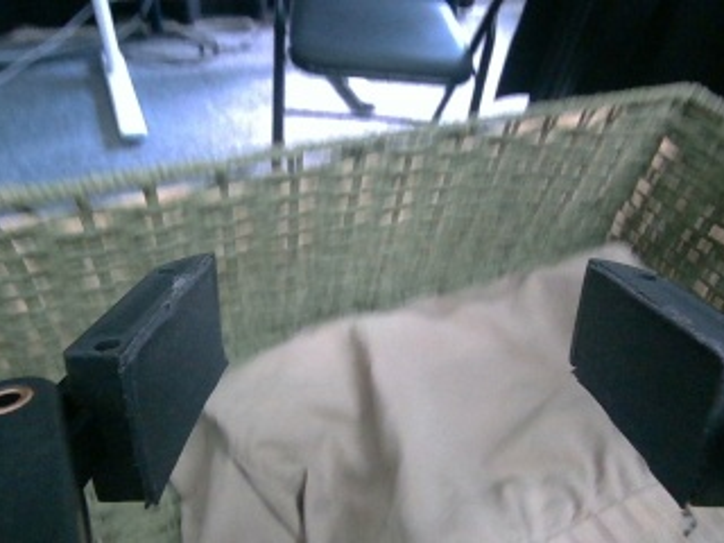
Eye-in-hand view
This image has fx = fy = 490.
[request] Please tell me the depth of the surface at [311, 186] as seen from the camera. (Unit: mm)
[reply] 204 mm.
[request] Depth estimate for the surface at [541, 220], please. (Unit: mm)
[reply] 306 mm.
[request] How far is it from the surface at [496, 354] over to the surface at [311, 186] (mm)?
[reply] 135 mm.
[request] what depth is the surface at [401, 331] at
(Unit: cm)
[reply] 24.4 cm.
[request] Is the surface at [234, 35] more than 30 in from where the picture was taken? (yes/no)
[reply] Yes.
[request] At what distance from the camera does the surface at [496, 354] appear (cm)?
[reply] 26.2 cm.
